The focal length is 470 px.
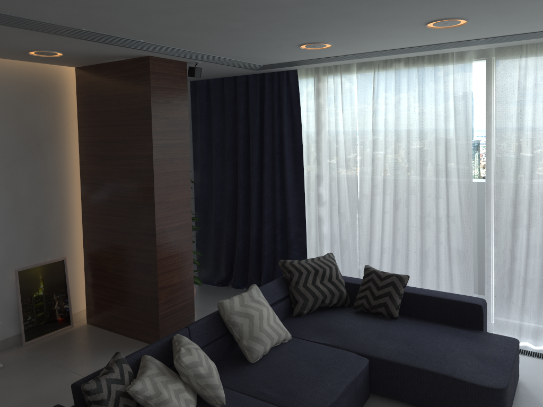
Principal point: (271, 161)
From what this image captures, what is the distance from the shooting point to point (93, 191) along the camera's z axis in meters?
4.52

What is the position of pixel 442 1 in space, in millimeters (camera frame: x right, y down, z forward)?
(921, -864, 2522)

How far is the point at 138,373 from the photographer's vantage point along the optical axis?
253cm

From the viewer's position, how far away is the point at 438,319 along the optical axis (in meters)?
3.83

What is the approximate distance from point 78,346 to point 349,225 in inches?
111

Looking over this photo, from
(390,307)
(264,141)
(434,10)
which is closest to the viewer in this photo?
(434,10)

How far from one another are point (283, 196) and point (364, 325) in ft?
6.45

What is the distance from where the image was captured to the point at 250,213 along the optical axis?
216 inches

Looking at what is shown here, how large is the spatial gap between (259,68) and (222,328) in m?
2.65

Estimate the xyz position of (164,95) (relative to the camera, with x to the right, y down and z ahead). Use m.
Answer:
(-0.94, -0.59, 4.14)

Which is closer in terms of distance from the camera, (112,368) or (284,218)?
(112,368)

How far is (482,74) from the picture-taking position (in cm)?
423

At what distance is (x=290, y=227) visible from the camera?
5.22 metres

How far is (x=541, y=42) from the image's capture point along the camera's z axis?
12.4 ft

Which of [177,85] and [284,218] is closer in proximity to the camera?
[177,85]

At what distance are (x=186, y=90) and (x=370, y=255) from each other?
2.45 metres

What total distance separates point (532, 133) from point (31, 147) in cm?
441

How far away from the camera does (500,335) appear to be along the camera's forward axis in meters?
3.55

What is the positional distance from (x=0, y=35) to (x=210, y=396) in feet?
8.66

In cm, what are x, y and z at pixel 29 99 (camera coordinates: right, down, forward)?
(-223, -57, 431)

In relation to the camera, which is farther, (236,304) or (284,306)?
(284,306)

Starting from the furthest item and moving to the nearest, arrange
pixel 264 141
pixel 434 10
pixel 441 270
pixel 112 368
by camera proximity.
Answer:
pixel 264 141, pixel 441 270, pixel 434 10, pixel 112 368

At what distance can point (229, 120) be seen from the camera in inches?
220
